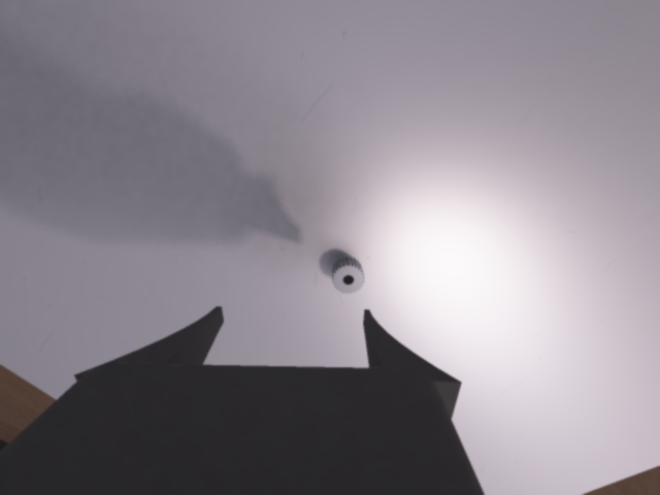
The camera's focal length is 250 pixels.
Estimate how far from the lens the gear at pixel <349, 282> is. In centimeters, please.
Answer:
17.1 centimetres
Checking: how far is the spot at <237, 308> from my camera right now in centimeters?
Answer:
19.1 centimetres
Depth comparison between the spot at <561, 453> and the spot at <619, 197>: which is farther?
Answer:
the spot at <561, 453>
